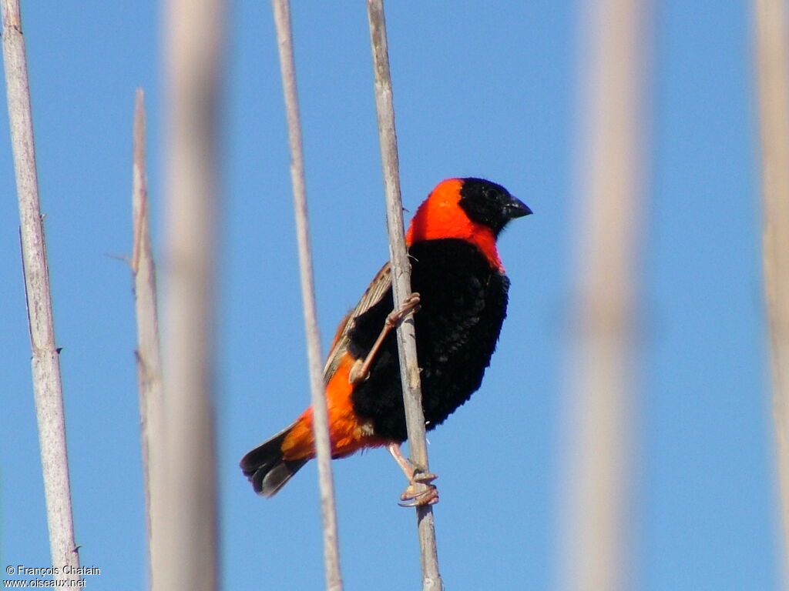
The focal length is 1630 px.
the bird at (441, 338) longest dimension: 0.103 m.
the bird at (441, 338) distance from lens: 0.424 m.
